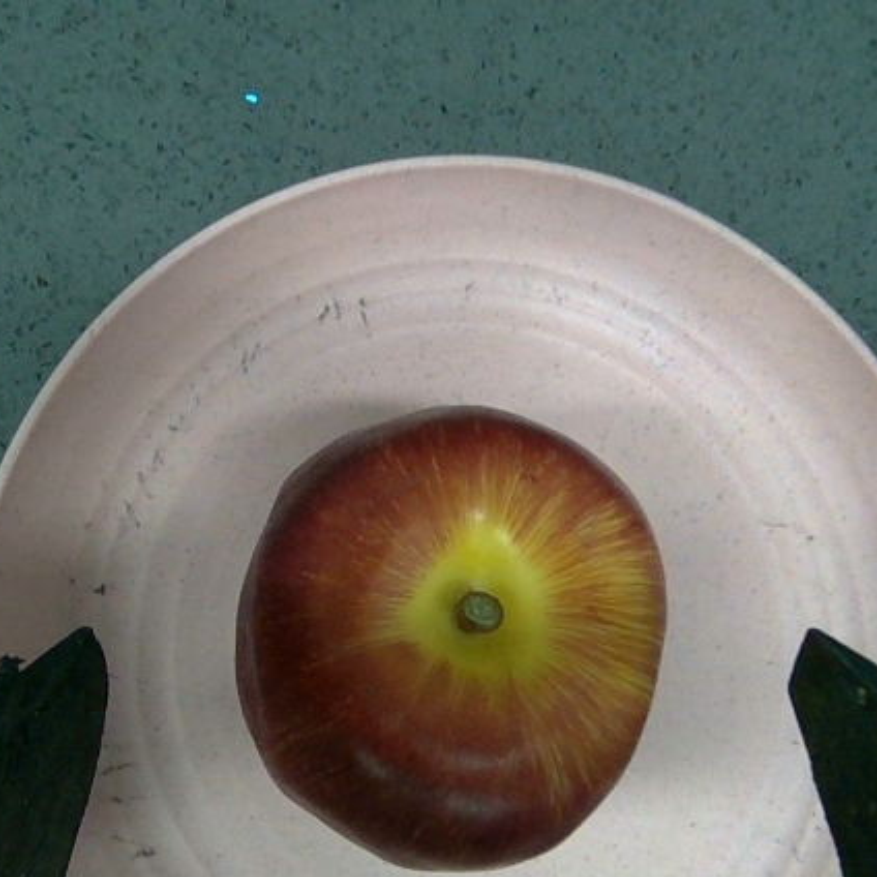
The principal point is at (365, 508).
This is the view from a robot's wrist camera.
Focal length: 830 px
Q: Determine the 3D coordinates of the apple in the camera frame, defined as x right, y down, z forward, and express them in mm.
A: (13, 15, 124)
